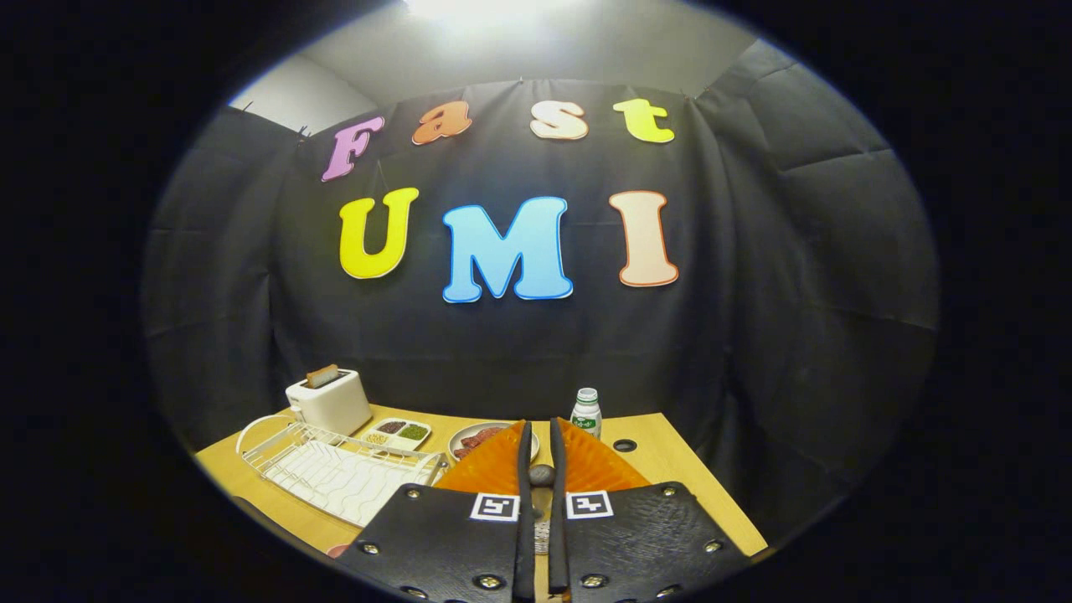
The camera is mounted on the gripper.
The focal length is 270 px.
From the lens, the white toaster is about 0.501m away.
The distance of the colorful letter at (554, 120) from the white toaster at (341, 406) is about 1.108m.
